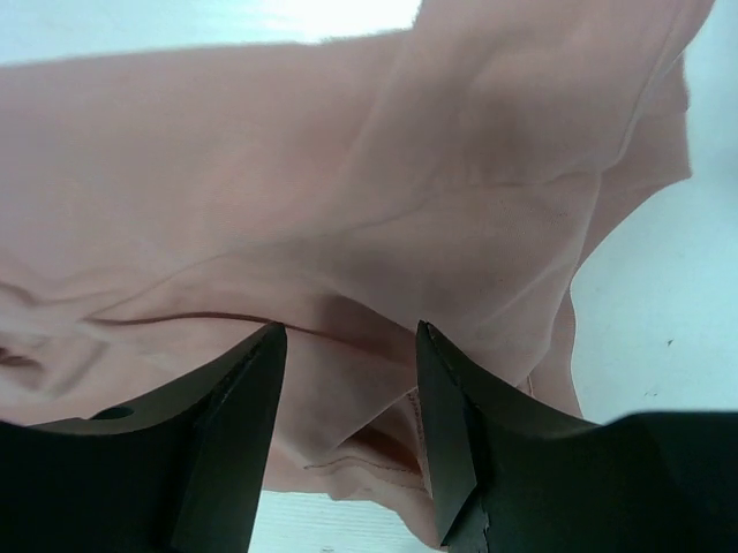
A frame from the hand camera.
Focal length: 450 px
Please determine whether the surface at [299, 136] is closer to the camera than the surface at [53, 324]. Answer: yes
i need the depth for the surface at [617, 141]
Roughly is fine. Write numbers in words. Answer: fourteen centimetres
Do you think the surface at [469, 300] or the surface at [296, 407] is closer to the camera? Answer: the surface at [469, 300]
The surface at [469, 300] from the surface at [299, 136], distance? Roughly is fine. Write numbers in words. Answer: nine centimetres
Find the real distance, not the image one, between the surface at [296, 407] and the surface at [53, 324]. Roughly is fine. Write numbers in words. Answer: twelve centimetres
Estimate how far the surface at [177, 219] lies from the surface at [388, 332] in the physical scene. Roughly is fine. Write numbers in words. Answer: ten centimetres
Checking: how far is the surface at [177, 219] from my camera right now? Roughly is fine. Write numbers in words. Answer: eighteen centimetres
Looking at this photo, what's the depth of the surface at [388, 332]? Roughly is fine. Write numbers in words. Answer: nineteen centimetres
